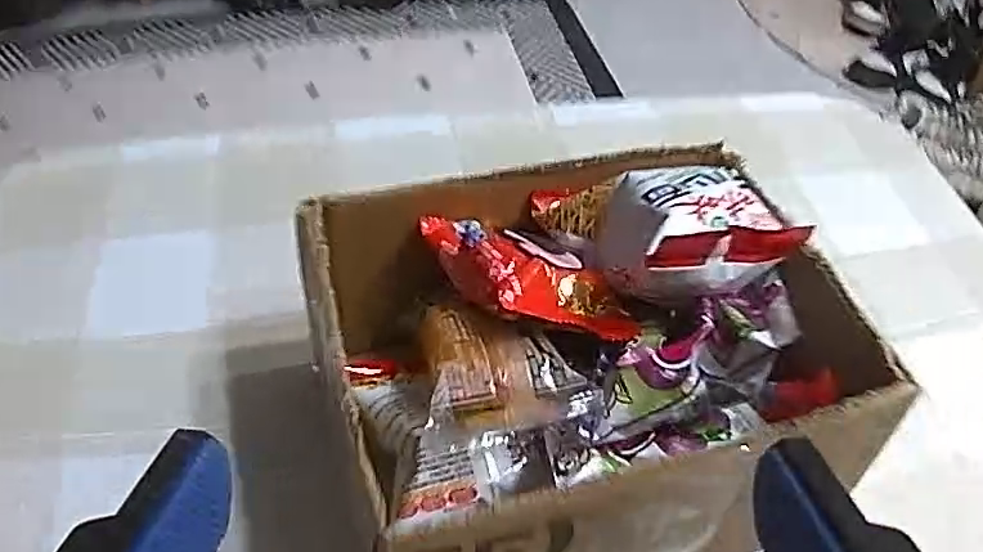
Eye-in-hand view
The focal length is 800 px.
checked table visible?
yes
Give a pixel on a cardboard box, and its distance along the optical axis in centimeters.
616,414, 28.3 centimeters
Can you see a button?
no
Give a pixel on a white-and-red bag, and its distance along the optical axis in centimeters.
687,225, 30.5 centimeters
